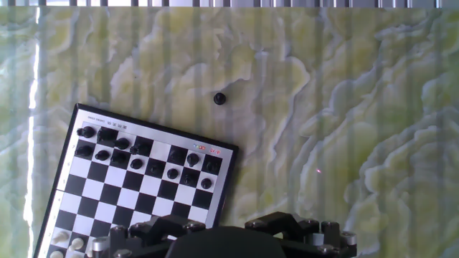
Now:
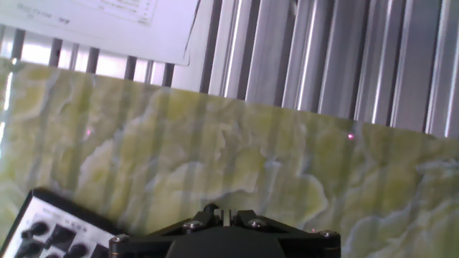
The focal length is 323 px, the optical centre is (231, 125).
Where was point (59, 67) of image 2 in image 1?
[78, 5]
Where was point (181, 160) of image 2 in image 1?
[188, 64]
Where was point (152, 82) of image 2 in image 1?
[153, 5]
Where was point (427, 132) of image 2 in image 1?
[379, 7]
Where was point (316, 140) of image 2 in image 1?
[292, 29]
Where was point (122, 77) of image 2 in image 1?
[129, 5]
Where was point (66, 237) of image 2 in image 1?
[111, 135]
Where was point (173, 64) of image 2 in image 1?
out of view
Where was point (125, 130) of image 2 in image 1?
[139, 47]
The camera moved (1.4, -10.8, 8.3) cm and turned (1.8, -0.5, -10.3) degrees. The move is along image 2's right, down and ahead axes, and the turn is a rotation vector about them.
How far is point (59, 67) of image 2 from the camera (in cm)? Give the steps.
In image 1: (78, 5)
Lens distortion: small
Corrected for the turn = (78, 5) rotated by (-1.8, 0.5, 10.3) degrees = (106, -8)
Parallax in y = -8 − 67 = -75 px
Pixels from centre = -8 − 125 = -133 px
Depth = (focal length × move down − pixels from centre × move ahead) / parallax = (323 × (-10.8) − (-133) × 8.3) / (-75) = (-3488.4 − (-1103.9)) / (-75) = -2384.5 / (-75) = 31.8 cm
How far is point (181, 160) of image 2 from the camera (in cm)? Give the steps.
In image 1: (188, 64)
Lens distortion: small
Corrected for the turn = (188, 64) rotated by (-1.8, 0.5, 10.3) degrees = (202, 68)
Parallax in y = 68 − 160 = -92 px
Pixels from centre = 68 − 125 = -57 px
Depth = (focal length × move down − pixels from centre × move ahead) / parallax = (323 × (-10.8) − (-57) × 8.3) / (-92) = (-3488.4 − (-473.1)) / (-92) = -3015.3 / (-92) = 32.8 cm
